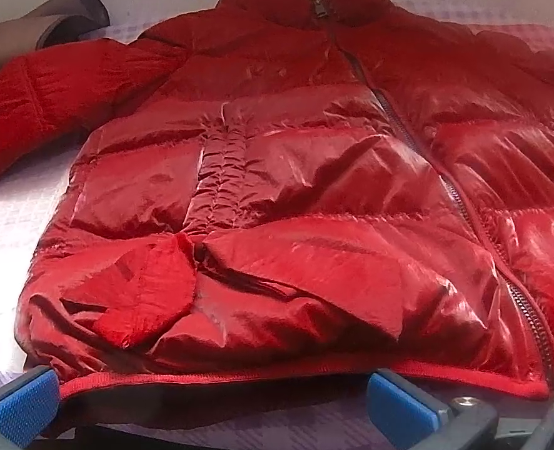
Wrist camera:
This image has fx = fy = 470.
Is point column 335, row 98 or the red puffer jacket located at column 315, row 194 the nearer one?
The red puffer jacket located at column 315, row 194.
